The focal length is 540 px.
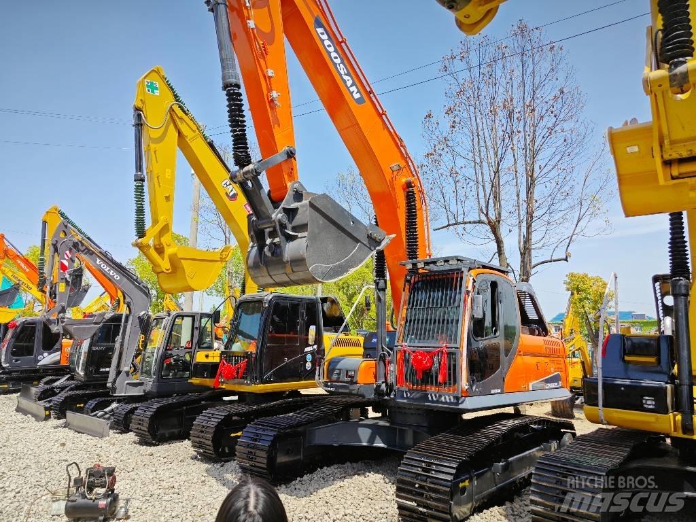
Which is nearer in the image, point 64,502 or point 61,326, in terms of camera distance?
point 64,502

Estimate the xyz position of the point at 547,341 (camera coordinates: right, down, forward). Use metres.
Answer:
(2.50, 1.01, 6.79)

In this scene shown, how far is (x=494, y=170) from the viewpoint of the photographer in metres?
13.5

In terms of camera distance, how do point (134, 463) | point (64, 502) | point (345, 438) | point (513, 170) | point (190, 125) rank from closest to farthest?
point (64, 502) → point (345, 438) → point (134, 463) → point (190, 125) → point (513, 170)

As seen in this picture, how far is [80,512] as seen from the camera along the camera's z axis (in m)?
5.16

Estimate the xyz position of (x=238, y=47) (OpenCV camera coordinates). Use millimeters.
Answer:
(-1091, -2117, 5371)

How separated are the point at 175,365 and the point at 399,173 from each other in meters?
6.30

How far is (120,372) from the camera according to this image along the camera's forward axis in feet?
36.6

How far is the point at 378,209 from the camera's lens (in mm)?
6863

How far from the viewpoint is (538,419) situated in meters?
6.41

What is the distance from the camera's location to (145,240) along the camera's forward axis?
9.08m

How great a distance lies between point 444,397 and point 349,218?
1944 mm

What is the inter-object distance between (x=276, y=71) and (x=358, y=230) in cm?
187

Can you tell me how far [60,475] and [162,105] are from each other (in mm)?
6376

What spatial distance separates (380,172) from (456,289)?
1.92m

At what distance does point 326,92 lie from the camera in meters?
6.55

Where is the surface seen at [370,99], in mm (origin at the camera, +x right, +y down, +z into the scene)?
(281, -1994, 6676)

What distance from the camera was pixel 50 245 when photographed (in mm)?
14125

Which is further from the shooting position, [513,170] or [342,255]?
[513,170]

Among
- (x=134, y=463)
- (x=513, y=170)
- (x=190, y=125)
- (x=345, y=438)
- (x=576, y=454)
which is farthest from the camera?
(x=513, y=170)

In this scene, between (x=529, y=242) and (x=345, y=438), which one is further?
(x=529, y=242)

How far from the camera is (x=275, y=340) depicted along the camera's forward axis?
27.3 ft

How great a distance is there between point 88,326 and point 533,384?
11041mm
